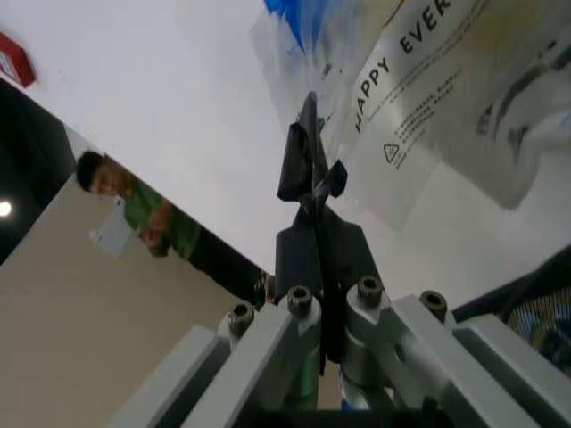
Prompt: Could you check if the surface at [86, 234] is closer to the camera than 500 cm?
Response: yes

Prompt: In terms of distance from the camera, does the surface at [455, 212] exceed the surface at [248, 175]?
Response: no

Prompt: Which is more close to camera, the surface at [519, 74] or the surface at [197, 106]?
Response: surface at [519, 74]

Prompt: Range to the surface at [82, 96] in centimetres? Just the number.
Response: 79.6

